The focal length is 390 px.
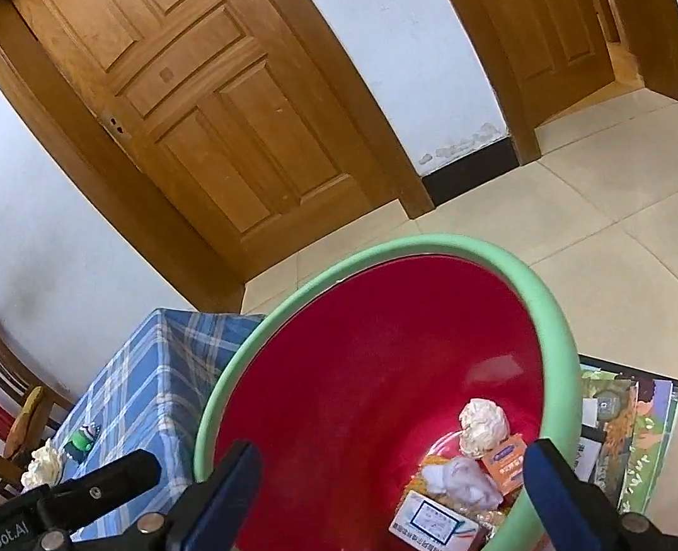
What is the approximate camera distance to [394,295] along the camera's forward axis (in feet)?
0.956

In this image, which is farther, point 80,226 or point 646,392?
point 80,226

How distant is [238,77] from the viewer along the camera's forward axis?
1.232 metres

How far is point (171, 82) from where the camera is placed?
121.4cm

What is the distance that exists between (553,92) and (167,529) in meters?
1.806

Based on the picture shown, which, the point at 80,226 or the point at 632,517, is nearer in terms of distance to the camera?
the point at 632,517

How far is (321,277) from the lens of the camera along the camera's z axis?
296mm

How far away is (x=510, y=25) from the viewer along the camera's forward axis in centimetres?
119.4

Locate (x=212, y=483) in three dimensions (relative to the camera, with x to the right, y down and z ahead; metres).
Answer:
(-0.034, 0.051, 0.085)

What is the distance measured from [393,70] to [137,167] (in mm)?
1030

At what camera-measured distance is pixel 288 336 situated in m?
0.303

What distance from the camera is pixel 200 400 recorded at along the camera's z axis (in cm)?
33.1

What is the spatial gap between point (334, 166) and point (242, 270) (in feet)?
1.999

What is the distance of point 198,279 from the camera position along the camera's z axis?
1.462m

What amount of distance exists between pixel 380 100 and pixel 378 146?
0.154 metres

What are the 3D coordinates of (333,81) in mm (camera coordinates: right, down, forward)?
(-35, -589, 1065)

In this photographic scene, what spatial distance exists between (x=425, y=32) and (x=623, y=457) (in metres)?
1.164

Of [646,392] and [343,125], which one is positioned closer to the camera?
[646,392]

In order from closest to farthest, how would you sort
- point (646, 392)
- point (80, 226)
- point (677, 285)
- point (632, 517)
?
point (632, 517), point (646, 392), point (677, 285), point (80, 226)

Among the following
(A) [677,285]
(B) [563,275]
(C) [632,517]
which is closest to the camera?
(C) [632,517]

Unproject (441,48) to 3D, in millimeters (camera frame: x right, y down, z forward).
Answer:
(281, -712, 1016)

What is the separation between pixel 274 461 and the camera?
0.282 meters

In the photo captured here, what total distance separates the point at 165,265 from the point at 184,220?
0.248 meters
